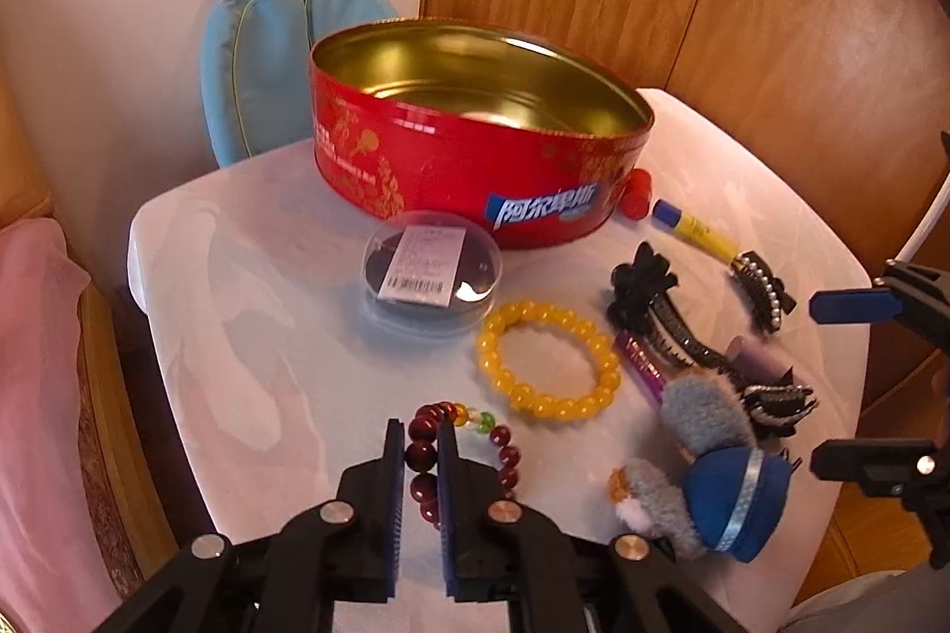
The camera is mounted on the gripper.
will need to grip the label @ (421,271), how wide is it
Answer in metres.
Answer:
0.035 metres
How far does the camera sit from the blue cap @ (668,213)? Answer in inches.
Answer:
11.3 inches
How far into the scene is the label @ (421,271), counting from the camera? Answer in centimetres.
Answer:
21.0 centimetres
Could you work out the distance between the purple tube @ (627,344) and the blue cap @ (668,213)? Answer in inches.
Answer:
6.1 inches
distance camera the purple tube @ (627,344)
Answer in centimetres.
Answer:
21.4 centimetres
